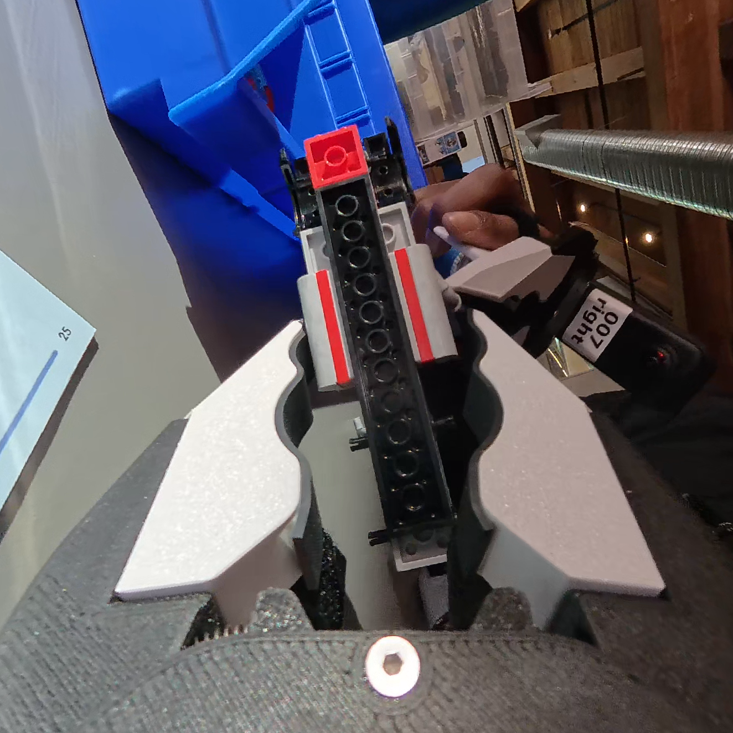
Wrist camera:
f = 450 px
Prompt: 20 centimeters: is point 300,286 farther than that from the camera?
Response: no

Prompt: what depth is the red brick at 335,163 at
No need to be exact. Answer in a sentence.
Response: The red brick at 335,163 appears at a camera distance of 12 centimeters.

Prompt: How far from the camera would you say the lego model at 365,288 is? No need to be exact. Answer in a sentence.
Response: The lego model at 365,288 sits 12 centimeters from the camera.

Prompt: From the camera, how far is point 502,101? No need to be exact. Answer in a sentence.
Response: In camera coordinates, point 502,101 has a depth of 156 centimeters.

